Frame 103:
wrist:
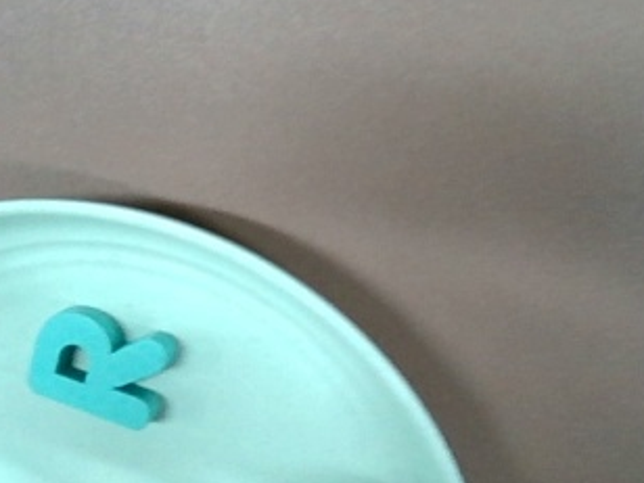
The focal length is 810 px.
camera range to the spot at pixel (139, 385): 8.1 inches.
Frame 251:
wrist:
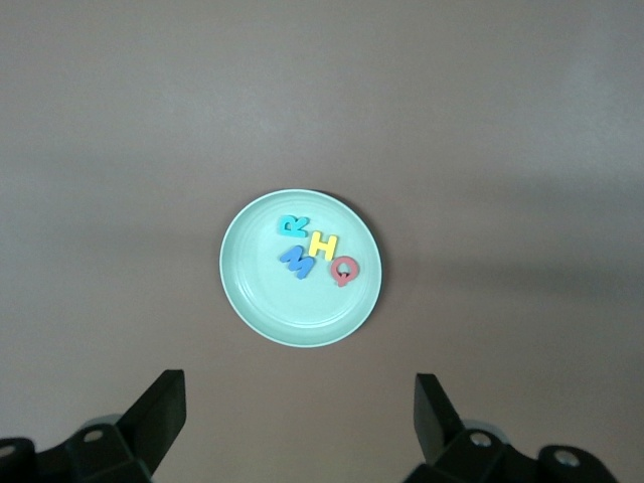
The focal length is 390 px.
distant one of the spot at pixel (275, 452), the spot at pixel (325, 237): The spot at pixel (275, 452).
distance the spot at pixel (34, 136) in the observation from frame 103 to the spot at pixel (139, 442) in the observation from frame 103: 3.3 inches.
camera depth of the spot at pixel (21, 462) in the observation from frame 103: 8.4 inches.
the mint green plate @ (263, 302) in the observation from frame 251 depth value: 20.0 inches.
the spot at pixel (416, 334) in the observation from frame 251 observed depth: 19.4 inches.
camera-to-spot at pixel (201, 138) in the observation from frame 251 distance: 18.8 inches.
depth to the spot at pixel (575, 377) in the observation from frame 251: 18.7 inches.
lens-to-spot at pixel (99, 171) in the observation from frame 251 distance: 20.0 inches.
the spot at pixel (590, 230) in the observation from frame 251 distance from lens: 17.1 inches.
